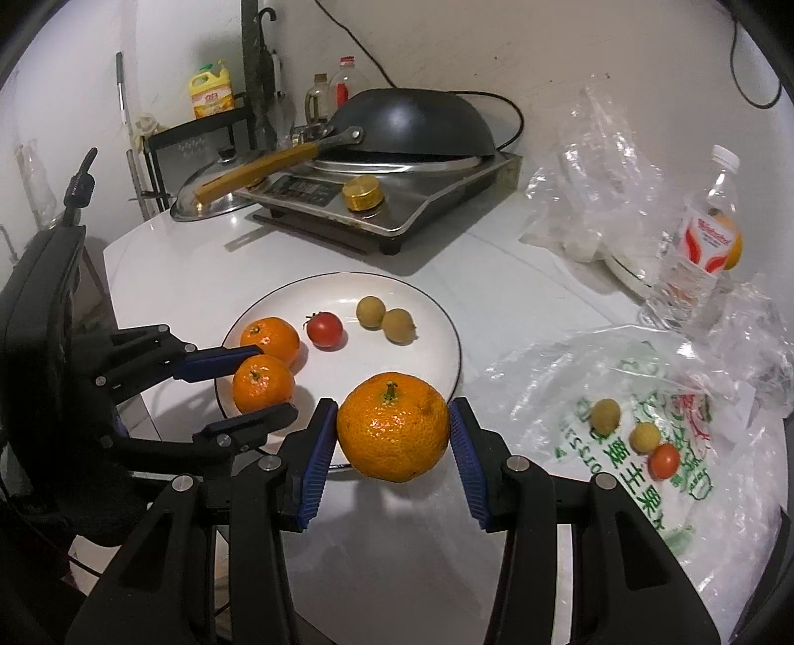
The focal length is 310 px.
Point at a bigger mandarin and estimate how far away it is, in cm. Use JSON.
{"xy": [391, 426], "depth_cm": 9.9}
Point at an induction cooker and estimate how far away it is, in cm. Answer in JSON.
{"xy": [398, 203], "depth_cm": 29.0}
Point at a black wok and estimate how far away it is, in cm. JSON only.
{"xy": [411, 128], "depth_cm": 36.3}
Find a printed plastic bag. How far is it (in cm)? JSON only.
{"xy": [644, 376], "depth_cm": 18.8}
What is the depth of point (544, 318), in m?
0.276
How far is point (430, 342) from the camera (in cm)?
23.3
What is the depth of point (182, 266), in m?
0.359
